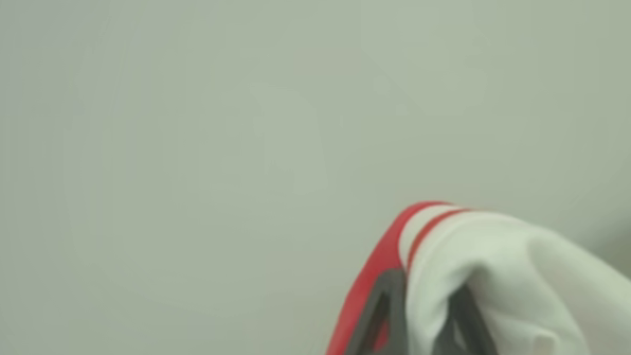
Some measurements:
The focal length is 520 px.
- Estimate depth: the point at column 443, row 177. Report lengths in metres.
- That's 0.609 m.
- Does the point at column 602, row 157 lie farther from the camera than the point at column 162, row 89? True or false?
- True.
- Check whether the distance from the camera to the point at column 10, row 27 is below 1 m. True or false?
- True.
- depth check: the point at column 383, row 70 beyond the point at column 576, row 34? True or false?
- False.
